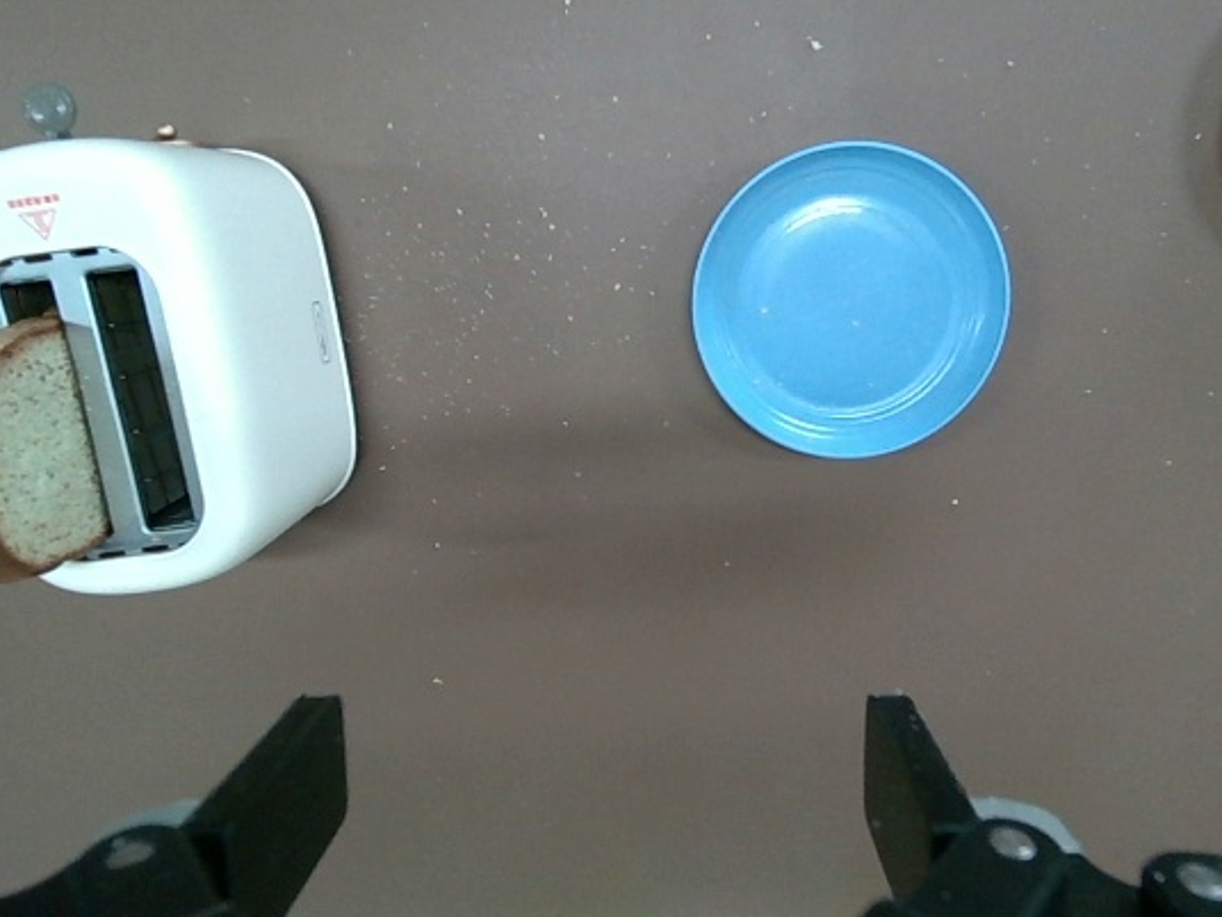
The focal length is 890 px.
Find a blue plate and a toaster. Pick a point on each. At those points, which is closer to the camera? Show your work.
Blue plate: at (851, 290), depth: about 56.6 cm
Toaster: at (178, 256), depth: about 40.9 cm
Comparison: 40.9 < 56.6
Closer: toaster
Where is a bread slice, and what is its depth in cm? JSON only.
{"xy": [14, 493], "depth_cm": 37.3}
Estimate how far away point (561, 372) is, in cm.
58.1
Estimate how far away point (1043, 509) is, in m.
0.599
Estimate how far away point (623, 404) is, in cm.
58.5
